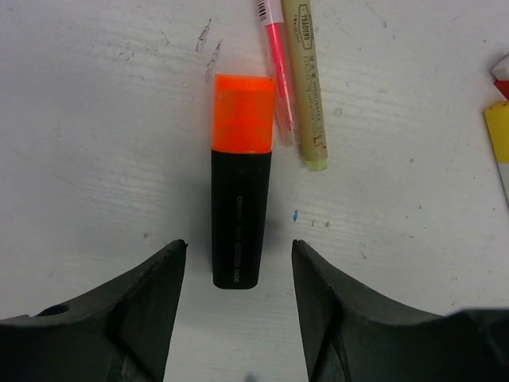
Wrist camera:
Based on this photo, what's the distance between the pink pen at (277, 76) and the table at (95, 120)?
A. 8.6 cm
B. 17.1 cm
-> A
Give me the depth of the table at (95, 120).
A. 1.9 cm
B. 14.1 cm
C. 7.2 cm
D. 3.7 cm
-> B
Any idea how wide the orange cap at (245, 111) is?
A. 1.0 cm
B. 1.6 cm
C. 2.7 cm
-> C
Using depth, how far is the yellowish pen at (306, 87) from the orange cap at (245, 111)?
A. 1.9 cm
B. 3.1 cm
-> B
